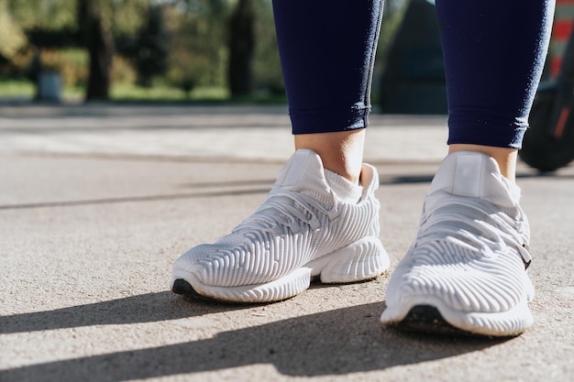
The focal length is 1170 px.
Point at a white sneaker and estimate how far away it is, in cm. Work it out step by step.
Position in the image: (291, 241)
Edges: (171, 289), (379, 204)
Size in pixels = sqrt((379 - 171)**2 + (289 - 204)**2) = 225 px
True size ~ 23.0 cm
Depth = focal length * true size / size in pixels = 1170 * 23.0 / 225 = 119.6 cm
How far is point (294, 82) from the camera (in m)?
1.242
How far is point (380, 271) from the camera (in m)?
1.296
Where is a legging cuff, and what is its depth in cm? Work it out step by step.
Position in the image: (329, 119)
Edges: (292, 123), (368, 115)
Size in pixels = sqrt((368 - 292)**2 + (123 - 115)**2) = 76 px
True size ~ 8.0 cm
Depth = focal length * true size / size in pixels = 1170 * 8.0 / 76 = 123.2 cm
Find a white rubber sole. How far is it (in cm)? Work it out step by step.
Position in the image: (301, 278)
Edges: (176, 292), (387, 257)
Size in pixels = sqrt((387 - 176)**2 + (292 - 257)**2) = 214 px
True size ~ 22.8 cm
Depth = focal length * true size / size in pixels = 1170 * 22.8 / 214 = 124.7 cm
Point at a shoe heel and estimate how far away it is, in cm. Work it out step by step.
Position in the image: (353, 262)
Edges: (314, 273), (386, 253)
Size in pixels = sqrt((386 - 314)**2 + (273 - 253)**2) = 75 px
True size ~ 8.1 cm
Depth = focal length * true size / size in pixels = 1170 * 8.1 / 75 = 126.4 cm
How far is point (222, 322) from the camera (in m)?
1.110
